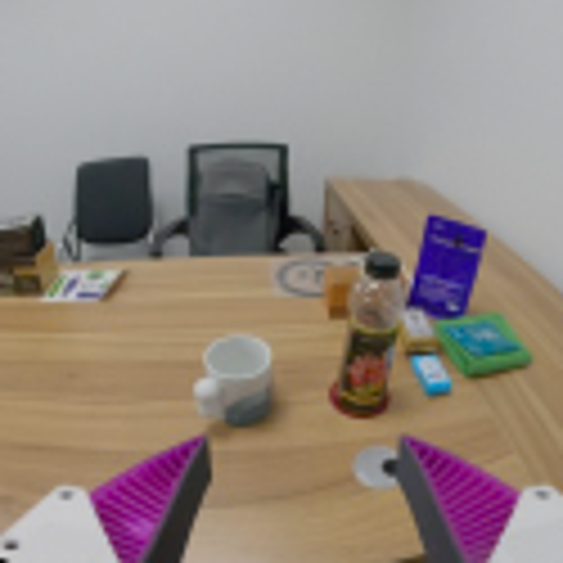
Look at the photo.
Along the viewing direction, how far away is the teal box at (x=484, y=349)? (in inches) 24.0 inches
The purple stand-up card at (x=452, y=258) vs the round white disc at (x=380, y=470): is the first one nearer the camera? No
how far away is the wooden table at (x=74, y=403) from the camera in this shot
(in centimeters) 51.9 centimeters
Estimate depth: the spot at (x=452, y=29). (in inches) 49.3 inches
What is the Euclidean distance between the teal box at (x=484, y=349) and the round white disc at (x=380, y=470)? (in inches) 12.1 inches
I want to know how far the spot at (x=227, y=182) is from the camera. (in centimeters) 148.0 centimeters
